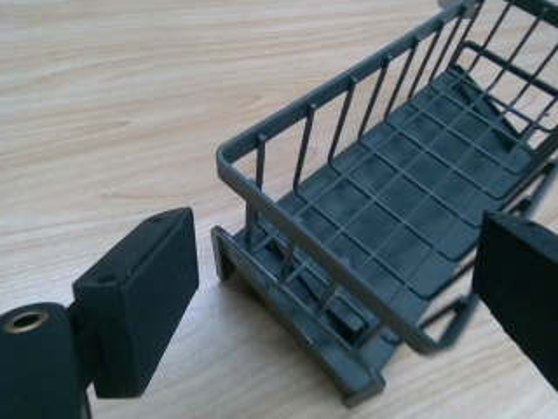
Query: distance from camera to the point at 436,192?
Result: 9.8 in
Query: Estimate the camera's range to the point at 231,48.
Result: 12.8 in
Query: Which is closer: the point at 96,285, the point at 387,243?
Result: the point at 96,285
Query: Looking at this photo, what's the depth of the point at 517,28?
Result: 15.9 in
